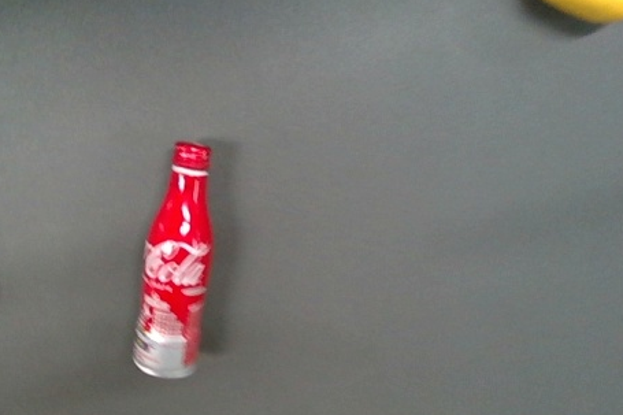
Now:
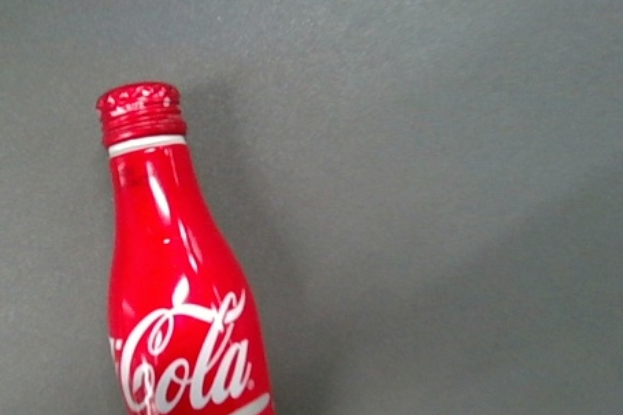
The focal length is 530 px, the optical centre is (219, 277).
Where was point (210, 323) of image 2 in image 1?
[191, 253]
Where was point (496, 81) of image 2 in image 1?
[357, 186]
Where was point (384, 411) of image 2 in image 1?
[254, 311]
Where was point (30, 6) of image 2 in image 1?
[157, 69]
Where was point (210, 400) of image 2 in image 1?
[182, 283]
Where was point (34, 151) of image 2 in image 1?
[136, 139]
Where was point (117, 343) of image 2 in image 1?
[149, 245]
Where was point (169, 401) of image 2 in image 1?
[165, 278]
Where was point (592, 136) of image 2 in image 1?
[388, 225]
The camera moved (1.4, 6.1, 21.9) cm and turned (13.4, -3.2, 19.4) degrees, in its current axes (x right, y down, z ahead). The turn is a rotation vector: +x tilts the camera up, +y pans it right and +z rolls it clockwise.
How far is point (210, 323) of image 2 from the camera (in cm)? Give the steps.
Same point in image 1: (191, 253)
Lens distortion: small
With the camera's turn undone = (191, 253) rotated by (-13.4, 3.2, -19.4) degrees = (235, 382)
Disparity in y = 382 - 323 = 59 px
Pixels from centre = 382 - 277 = 105 px
Depth = (focal length · move down - pixels from centre · move ahead) / disparity = (530 · 6.1 - 105 · 21.9) / 59 = (3233 - 2299.5) / 59 = 933.5 / 59 = 15.8 cm
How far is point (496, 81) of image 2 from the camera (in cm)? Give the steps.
Same point in image 1: (357, 186)
Lens distortion: small
With the camera's turn undone = (357, 186) rotated by (-13.4, 3.2, -19.4) degrees = (368, 263)
Disparity in y = 263 - 81 = 182 px
Pixels from centre = 263 - 277 = -14 px
Depth = (focal length · move down - pixels from centre · move ahead) / disparity = (530 · 6.1 - (-14) · 21.9) / 182 = (3233 - (-306.6)) / 182 = 3539.6 / 182 = 19.4 cm
